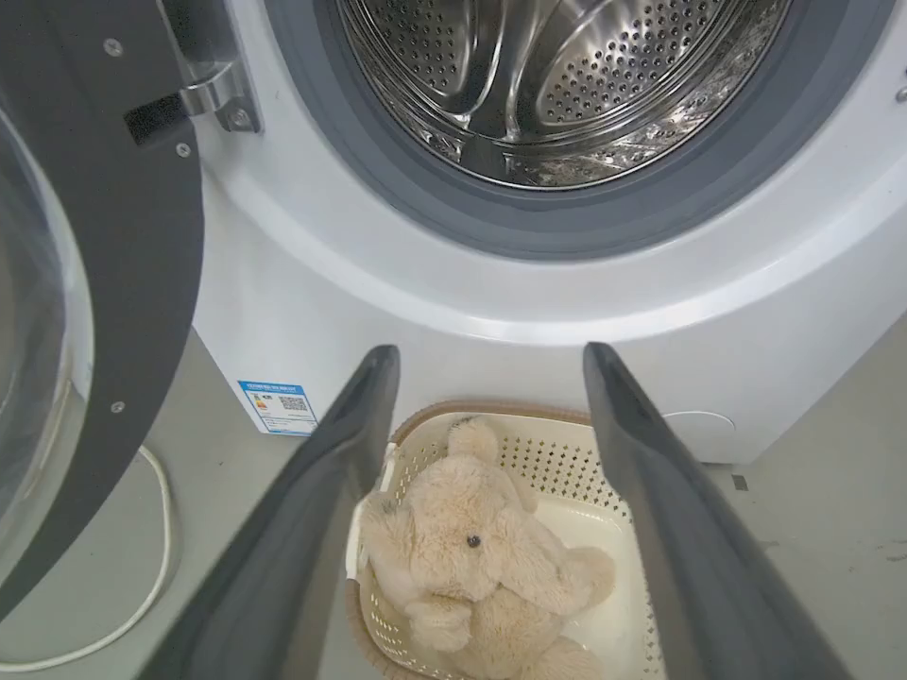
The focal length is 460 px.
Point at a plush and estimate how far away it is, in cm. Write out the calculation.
Position in the image: (481, 574)
Opposite edges: (422, 644), (548, 528)
Apparent size = √((548 - 422)² + (644 - 528)²) = 171 px
Real size ≈ 12.6 cm
Depth = focal length × real size / apparent size = 460 × 12.6 / 171 = 33.9 cm
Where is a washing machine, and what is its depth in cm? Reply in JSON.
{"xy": [610, 206], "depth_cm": 36.0}
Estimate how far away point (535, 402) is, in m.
0.468
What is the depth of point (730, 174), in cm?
30.2
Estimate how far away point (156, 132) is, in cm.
23.5
